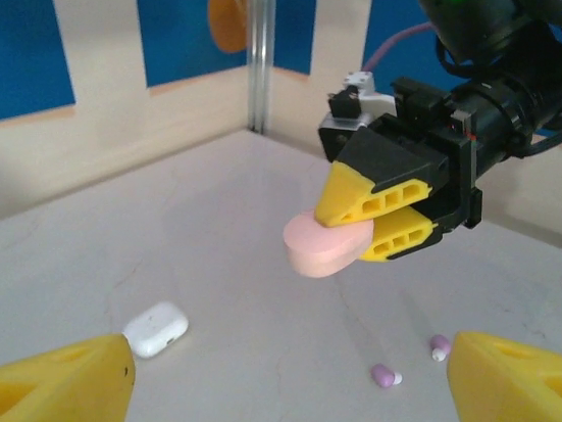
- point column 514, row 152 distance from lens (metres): 0.255
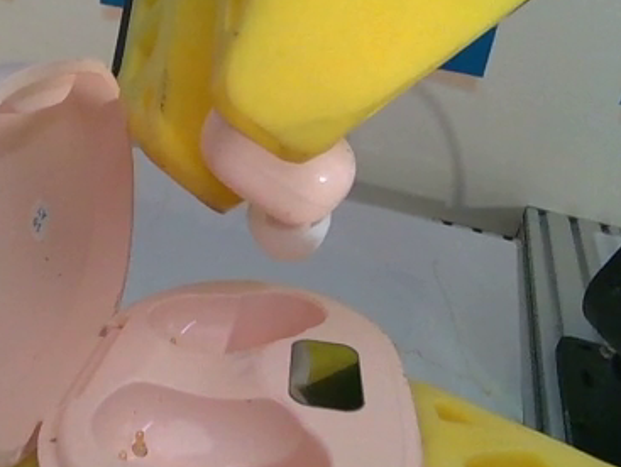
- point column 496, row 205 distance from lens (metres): 0.731
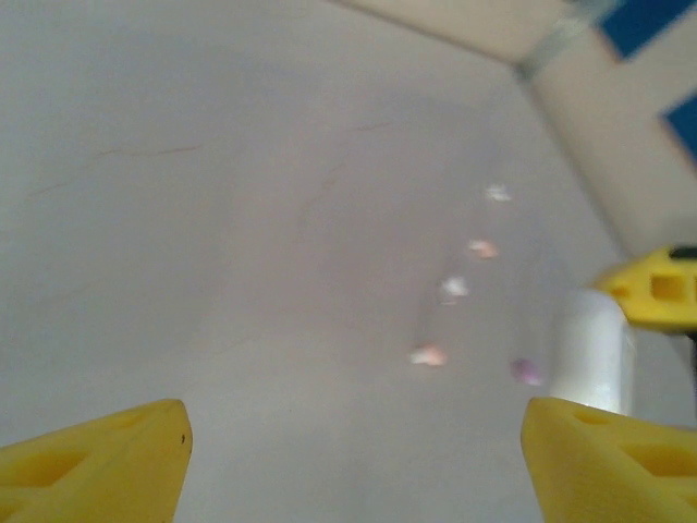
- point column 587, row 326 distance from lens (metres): 0.133
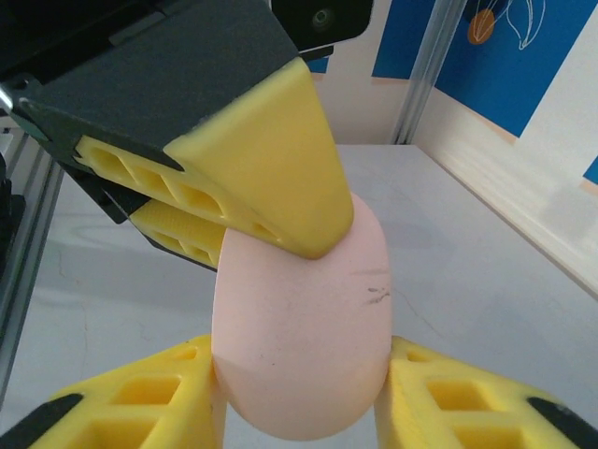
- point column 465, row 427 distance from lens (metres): 0.057
